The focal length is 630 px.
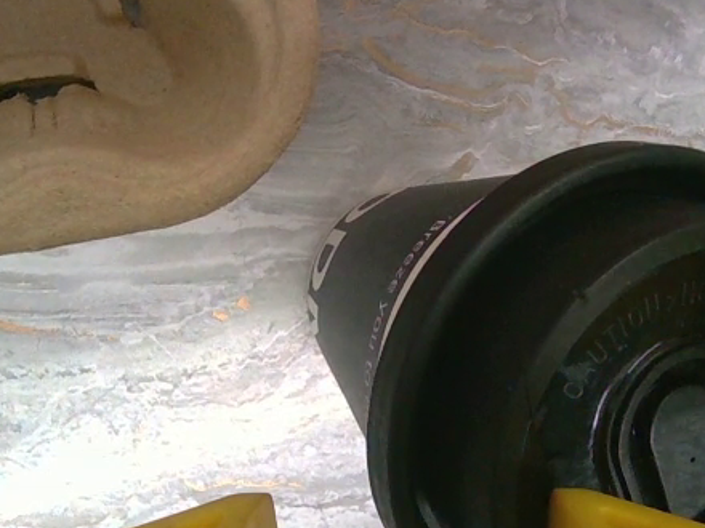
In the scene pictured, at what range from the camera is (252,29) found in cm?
12.4

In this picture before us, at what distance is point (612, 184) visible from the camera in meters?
0.096

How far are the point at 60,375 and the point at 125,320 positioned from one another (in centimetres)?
2.3

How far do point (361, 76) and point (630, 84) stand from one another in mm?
103

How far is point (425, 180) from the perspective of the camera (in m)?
0.205

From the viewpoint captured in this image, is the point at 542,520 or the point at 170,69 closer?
the point at 542,520

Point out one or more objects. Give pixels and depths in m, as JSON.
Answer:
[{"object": "takeout coffee", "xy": [519, 356], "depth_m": 0.082}]

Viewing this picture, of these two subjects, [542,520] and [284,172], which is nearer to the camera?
[542,520]

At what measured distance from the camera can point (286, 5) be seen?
0.122m

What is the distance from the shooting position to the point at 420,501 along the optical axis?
9.5 cm

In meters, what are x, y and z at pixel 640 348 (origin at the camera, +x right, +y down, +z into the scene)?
(0.042, 0.012, 0.088)

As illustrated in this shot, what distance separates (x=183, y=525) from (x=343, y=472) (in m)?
0.140

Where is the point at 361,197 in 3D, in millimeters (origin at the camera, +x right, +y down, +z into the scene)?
(3, -21, 200)

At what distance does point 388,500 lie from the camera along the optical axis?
0.093 meters

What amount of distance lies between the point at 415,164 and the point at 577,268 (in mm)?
124

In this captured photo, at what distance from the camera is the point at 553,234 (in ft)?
0.298

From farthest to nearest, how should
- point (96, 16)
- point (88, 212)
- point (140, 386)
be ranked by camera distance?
point (140, 386)
point (96, 16)
point (88, 212)

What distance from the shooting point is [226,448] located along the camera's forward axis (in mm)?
199
